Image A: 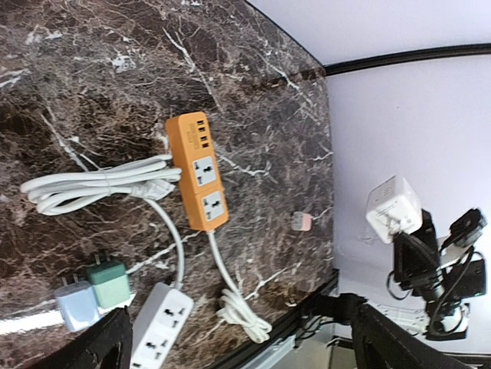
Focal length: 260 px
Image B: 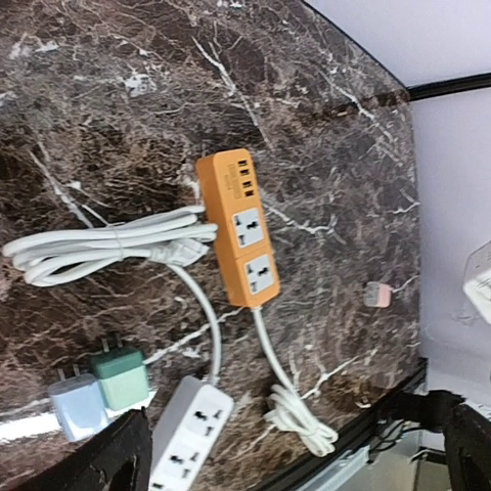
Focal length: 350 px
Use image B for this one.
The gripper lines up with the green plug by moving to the left.
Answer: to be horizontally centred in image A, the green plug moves right.
